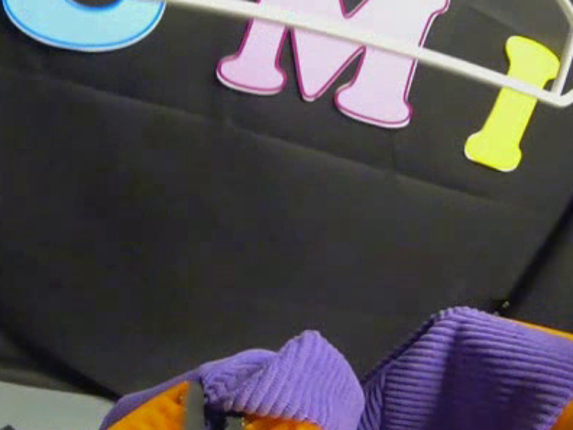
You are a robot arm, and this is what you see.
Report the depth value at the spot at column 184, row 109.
70.7 centimetres
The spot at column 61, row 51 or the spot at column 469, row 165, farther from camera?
The spot at column 469, row 165
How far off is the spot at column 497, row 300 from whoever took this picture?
105.7 centimetres
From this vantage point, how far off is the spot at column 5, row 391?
93.8 centimetres
